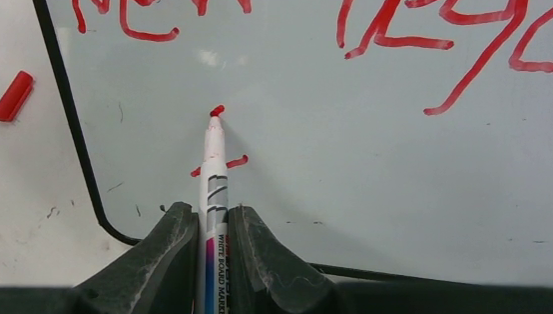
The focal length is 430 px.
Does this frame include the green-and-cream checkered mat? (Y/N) N
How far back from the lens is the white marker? 150 mm
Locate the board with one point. (x=400, y=171)
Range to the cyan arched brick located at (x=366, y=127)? Can't see any cyan arched brick
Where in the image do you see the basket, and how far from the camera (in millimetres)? Basket not found
